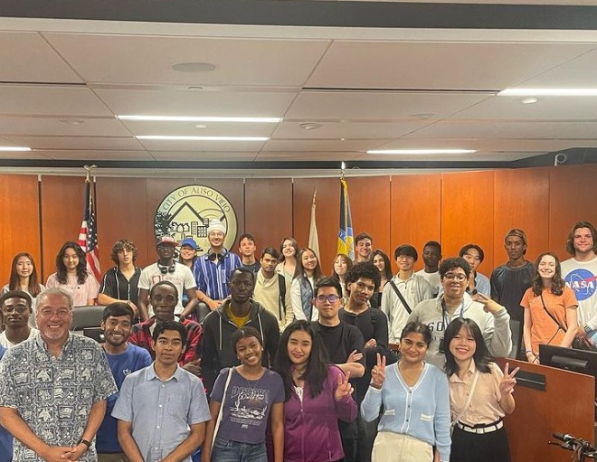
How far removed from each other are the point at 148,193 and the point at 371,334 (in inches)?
216

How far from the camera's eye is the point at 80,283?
599cm

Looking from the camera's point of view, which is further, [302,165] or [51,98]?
[302,165]

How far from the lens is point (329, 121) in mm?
5755

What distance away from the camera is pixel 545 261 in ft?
17.0

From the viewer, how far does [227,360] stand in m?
4.06

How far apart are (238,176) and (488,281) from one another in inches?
163

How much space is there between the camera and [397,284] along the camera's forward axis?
18.6 feet

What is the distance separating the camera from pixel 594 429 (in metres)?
3.72

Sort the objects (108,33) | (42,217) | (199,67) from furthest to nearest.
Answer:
(42,217)
(199,67)
(108,33)

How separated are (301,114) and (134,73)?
1.80 meters

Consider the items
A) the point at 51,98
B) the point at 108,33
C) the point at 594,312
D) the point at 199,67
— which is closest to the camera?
the point at 108,33

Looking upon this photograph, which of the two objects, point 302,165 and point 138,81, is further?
point 302,165

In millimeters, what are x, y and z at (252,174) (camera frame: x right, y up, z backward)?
(-688, 831, -9323)

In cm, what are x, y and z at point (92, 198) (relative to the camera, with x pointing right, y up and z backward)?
(-286, 45, -854)

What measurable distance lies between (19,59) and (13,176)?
5.48 m

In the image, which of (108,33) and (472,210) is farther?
(472,210)

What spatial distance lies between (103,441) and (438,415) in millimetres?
1879

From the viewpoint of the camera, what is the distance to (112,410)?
3.22 metres

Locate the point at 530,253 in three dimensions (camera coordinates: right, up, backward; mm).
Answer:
(3244, -328, -8930)

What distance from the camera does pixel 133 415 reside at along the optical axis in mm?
3174

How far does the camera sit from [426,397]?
11.3ft

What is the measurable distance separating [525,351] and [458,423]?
2.09m
